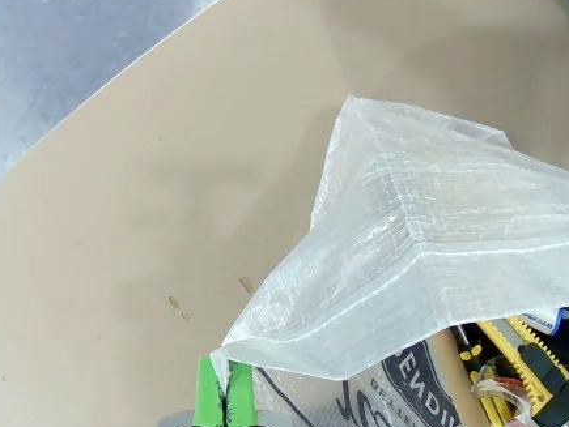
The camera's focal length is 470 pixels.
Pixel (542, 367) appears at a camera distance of 225 mm.
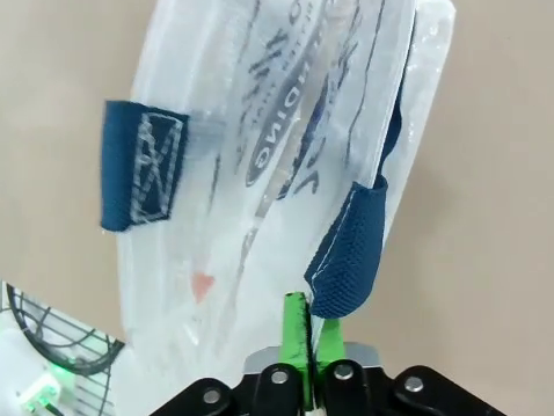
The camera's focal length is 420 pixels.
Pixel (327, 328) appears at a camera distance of 121 mm.
